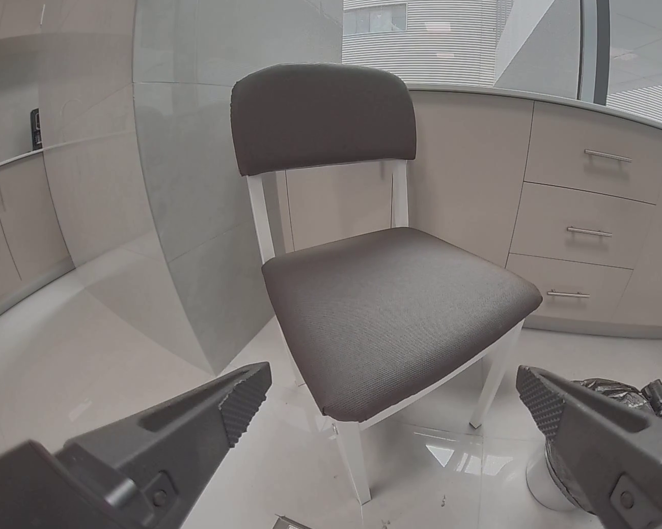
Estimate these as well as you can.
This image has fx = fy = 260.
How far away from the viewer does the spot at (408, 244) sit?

51 cm from the camera.

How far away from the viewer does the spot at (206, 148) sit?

62 cm from the camera.

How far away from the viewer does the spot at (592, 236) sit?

52 cm from the camera.

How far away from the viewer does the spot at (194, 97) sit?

54 cm from the camera.

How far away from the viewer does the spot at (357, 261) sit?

46 cm from the camera.

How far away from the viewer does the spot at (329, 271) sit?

44 cm from the camera.

